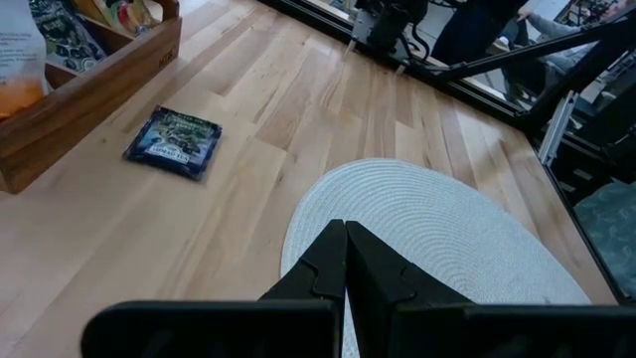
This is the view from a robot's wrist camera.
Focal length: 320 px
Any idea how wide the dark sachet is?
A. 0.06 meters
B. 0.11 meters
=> A
